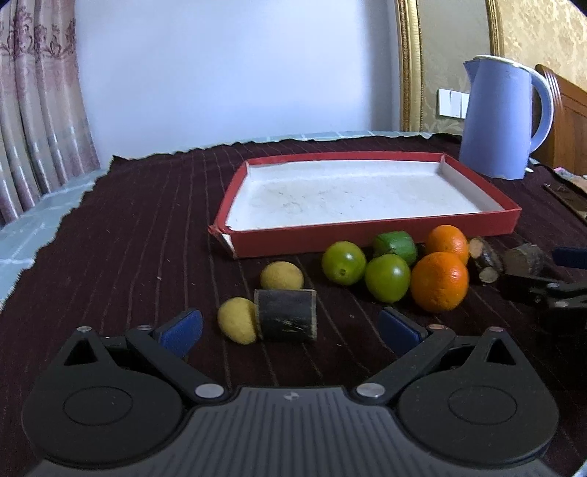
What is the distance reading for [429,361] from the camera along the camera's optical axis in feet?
0.229

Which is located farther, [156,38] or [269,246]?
[156,38]

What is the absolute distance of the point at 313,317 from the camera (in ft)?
0.514

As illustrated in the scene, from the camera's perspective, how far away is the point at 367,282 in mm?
192

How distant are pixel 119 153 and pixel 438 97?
48.66 inches

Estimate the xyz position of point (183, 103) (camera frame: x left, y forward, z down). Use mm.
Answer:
(395, 861, -517)

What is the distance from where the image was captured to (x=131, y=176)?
0.511 metres

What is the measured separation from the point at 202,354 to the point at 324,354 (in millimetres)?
78

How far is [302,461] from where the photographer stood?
0.039 meters

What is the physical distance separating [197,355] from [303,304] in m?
0.077

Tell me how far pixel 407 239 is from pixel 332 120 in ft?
2.652

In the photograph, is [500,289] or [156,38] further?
[156,38]

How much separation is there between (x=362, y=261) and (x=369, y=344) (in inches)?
2.55

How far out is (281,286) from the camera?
194 millimetres

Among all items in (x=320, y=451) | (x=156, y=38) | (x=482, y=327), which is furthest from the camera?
(x=156, y=38)

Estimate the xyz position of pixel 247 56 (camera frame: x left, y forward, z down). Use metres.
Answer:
(0.148, 0.767, -0.637)

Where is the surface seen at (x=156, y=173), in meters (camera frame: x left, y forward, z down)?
(0.274, 0.500, -0.144)

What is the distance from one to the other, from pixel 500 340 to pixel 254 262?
0.666ft

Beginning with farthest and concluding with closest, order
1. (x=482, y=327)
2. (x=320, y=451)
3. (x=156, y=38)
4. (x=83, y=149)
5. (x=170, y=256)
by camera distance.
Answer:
(x=83, y=149)
(x=156, y=38)
(x=170, y=256)
(x=482, y=327)
(x=320, y=451)

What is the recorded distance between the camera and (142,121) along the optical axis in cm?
89.1

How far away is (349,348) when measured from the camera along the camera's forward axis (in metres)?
0.161

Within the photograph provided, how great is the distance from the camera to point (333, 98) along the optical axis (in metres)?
0.844

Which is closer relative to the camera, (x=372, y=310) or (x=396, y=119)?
(x=372, y=310)
